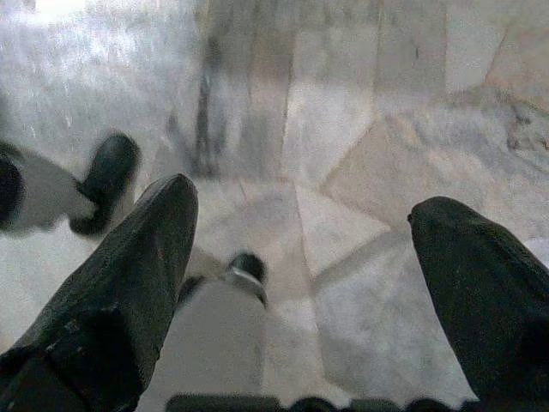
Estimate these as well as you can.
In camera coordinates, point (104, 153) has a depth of 613mm.
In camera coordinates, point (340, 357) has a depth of 643mm.
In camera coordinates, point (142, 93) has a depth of 628mm.
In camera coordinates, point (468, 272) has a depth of 75mm.
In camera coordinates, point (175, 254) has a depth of 84mm.
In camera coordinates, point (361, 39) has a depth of 626mm.
